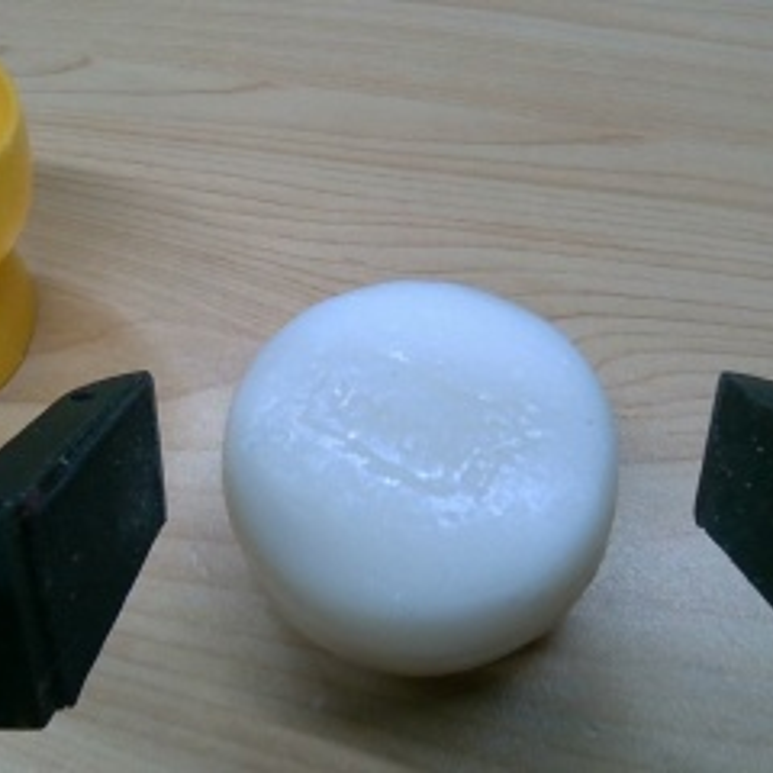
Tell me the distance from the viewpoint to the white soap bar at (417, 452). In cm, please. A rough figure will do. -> 11 cm
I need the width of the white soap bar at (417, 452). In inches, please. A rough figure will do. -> 2 in
